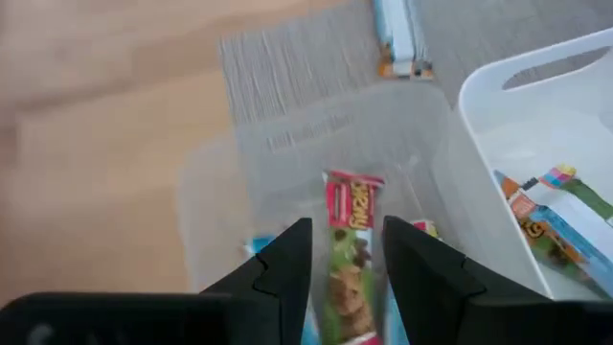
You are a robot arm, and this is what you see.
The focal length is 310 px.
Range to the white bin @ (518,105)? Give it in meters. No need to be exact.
about 0.24m

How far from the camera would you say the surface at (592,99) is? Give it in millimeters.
about 218mm

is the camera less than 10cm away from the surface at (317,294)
no

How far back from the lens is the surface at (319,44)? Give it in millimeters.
about 269mm

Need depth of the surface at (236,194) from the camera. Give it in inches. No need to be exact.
about 9in

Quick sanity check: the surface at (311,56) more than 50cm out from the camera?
no

